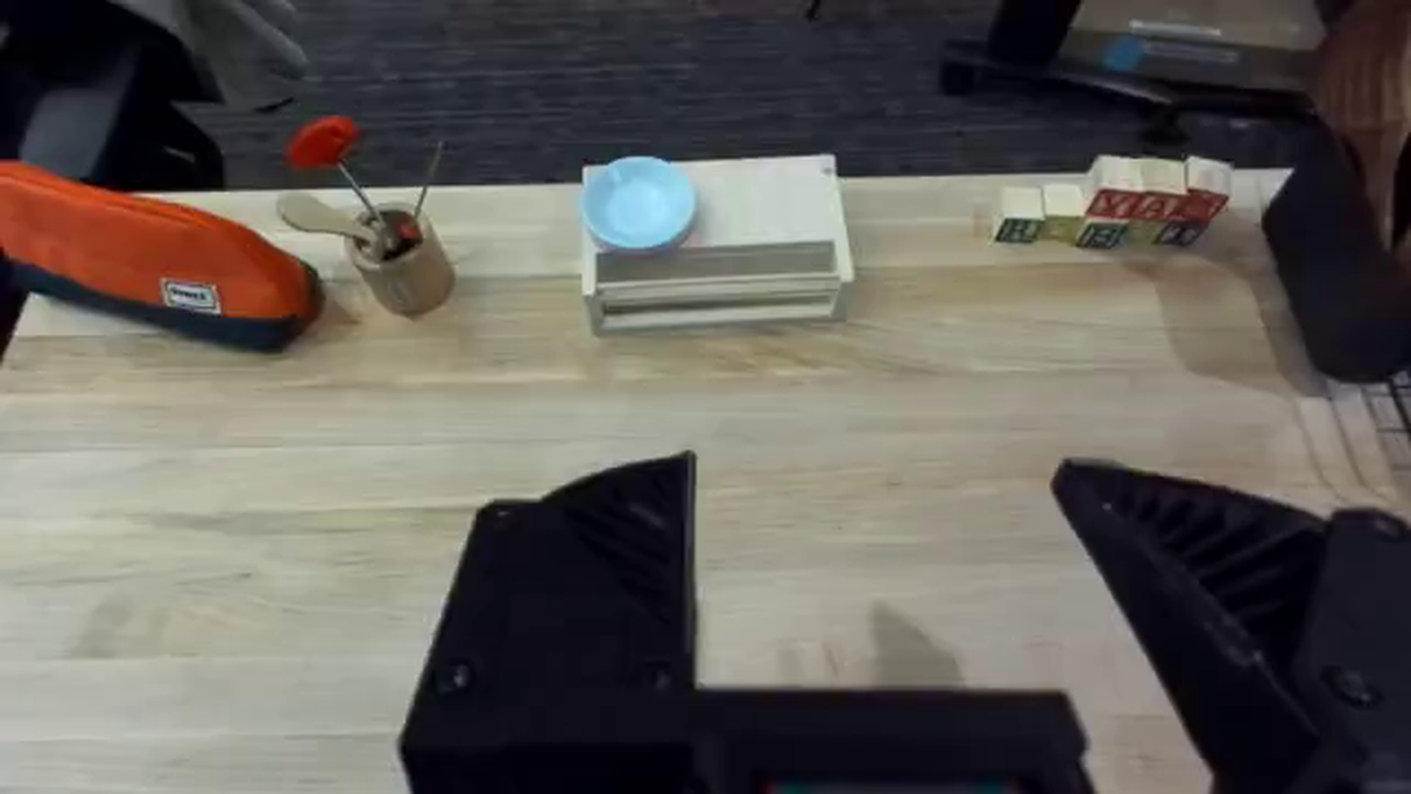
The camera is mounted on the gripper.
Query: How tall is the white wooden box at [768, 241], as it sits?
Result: 5.4 centimeters
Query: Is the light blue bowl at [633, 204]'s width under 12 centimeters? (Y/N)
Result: Y
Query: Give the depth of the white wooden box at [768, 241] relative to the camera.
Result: 56.1 centimeters
